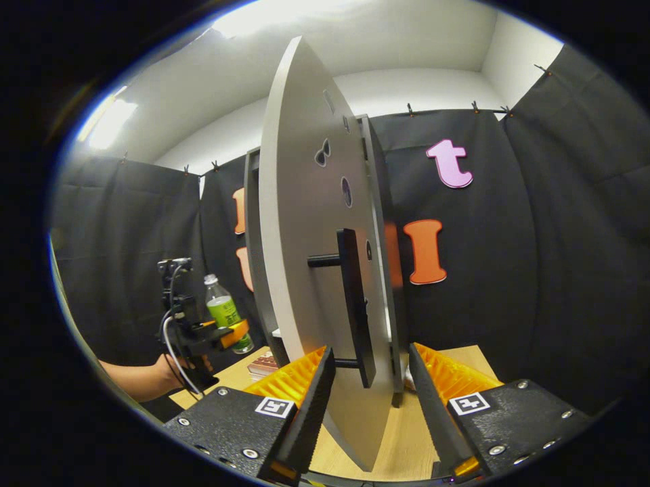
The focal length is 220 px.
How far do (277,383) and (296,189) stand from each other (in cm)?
14.4

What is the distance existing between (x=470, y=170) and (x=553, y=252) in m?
0.55

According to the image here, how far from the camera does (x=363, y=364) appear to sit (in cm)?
13.9

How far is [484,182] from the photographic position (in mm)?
701

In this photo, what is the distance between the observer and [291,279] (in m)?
0.14

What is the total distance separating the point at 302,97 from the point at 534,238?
0.99 metres

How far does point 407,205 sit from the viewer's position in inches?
33.04

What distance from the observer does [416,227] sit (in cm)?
82.3

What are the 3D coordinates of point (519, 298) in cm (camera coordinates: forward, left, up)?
(60.8, -80.0, -26.7)

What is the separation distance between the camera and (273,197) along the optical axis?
13.5 cm

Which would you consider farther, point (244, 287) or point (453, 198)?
point (244, 287)

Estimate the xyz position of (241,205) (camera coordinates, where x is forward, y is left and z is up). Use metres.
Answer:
(1.125, 0.469, 0.236)

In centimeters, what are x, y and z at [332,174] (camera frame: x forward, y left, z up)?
(23.8, -0.6, 9.0)

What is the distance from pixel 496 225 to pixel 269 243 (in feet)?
2.98

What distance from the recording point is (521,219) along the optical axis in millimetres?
622

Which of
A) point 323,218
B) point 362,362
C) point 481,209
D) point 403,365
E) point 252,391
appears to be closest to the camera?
point 252,391

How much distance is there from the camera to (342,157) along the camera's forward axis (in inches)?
11.43

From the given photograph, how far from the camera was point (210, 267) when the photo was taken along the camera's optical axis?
1.17 meters

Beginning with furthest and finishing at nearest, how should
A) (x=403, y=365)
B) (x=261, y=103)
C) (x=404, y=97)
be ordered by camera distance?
(x=261, y=103)
(x=404, y=97)
(x=403, y=365)

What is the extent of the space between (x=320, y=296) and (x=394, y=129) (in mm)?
1007

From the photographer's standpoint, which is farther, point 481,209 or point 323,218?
point 481,209

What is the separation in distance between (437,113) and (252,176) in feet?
2.99

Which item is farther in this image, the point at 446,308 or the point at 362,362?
the point at 446,308
